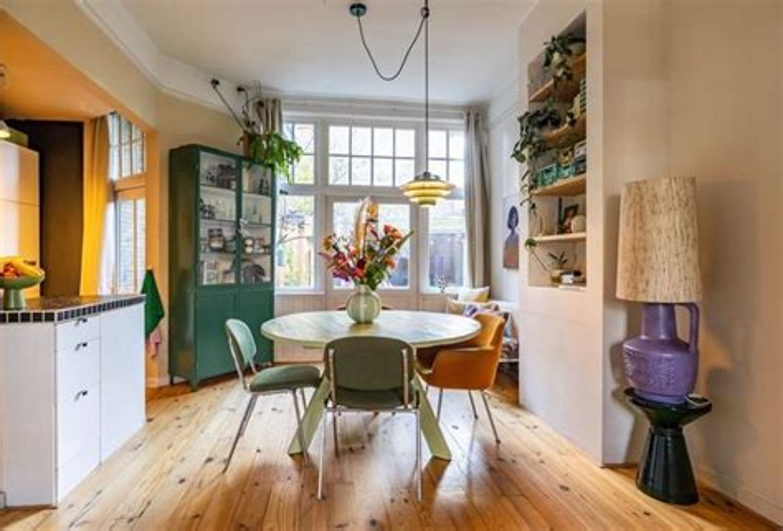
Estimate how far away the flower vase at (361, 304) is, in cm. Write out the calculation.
Opposite edges: (362, 284), (362, 324)
Actual span ≈ 25.7 cm
Span in pixels = 324 − 284 = 40 px
Focal length ≈ 450 px
Depth = focal length × actual span / span in pixels = 450 × 25.7 / 40 = 289.1 cm
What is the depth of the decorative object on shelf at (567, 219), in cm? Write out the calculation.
Opposite edges: (571, 204), (564, 233)
Actual span ≈ 22.1 cm
Span in pixels = √((571 − 564)² + (233 − 204)²) = 30 px
Depth = focal length × actual span / span in pixels = 450 × 22.1 / 30 = 331.5 cm
